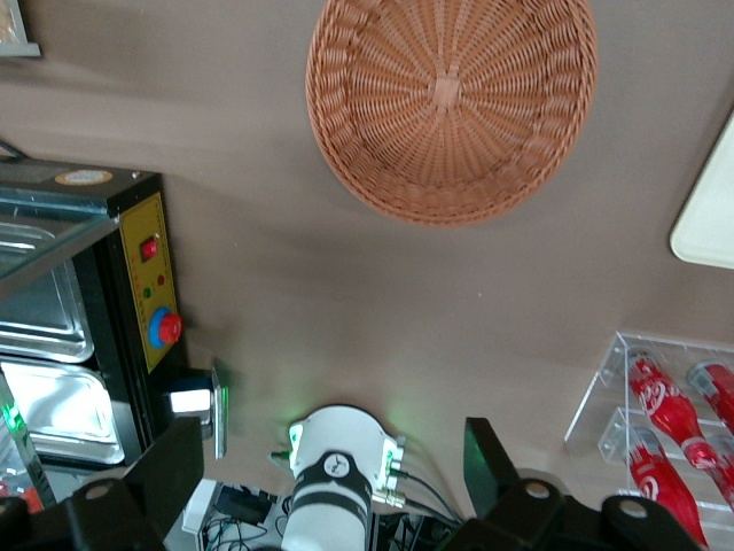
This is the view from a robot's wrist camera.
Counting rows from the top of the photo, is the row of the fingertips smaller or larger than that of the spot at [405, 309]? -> larger
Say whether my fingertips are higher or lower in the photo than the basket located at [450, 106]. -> lower
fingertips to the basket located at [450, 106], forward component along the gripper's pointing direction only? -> 0.371 m
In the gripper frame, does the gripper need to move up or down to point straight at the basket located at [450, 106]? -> up
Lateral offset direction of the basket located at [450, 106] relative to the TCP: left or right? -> right
